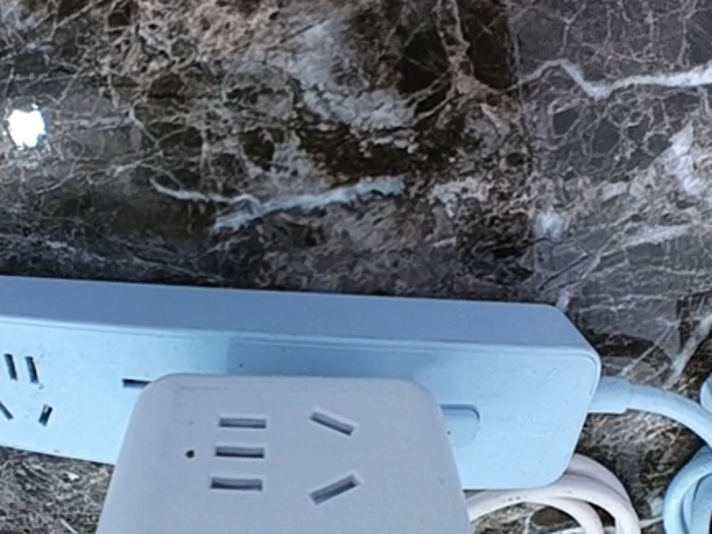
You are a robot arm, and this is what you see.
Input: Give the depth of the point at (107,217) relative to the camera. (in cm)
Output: About 13.4 centimeters.
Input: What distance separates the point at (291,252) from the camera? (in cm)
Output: About 14.0 centimeters.
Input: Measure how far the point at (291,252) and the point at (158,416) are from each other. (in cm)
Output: About 6.1 centimeters.
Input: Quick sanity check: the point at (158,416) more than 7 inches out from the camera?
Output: No.
